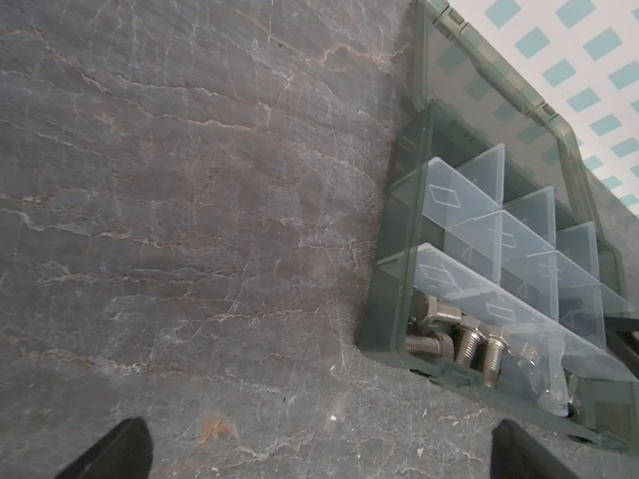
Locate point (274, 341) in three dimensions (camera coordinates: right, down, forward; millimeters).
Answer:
(-28, 59, 212)

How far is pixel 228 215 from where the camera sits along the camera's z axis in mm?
218

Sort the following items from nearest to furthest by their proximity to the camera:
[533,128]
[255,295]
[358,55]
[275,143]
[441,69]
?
[255,295] < [275,143] < [358,55] < [441,69] < [533,128]

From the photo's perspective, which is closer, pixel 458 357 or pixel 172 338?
pixel 172 338

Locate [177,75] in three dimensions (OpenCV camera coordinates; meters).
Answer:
(-0.093, -0.100, 0.225)

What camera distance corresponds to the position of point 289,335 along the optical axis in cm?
21.7

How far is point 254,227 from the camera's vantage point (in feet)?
0.74

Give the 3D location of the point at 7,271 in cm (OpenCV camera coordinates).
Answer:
(-14.3, 1.4, 15.6)

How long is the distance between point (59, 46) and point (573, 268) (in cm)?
41.5

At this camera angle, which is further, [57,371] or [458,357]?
[458,357]

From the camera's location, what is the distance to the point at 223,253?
21.0cm

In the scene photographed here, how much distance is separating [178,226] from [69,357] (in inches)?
3.16

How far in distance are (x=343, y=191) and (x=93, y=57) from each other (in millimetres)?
178

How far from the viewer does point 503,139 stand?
0.42 meters

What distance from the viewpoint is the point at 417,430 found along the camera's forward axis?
0.816 ft

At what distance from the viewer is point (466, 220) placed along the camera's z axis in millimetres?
292

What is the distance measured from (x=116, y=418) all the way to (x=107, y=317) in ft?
0.15

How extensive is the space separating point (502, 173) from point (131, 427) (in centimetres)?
29.3

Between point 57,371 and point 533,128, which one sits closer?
point 57,371

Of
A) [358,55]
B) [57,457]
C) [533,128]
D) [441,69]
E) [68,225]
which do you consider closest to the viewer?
[57,457]

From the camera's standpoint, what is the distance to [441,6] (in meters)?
0.41

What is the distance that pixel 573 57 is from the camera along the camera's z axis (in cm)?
45.3

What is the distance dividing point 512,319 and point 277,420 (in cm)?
19.6
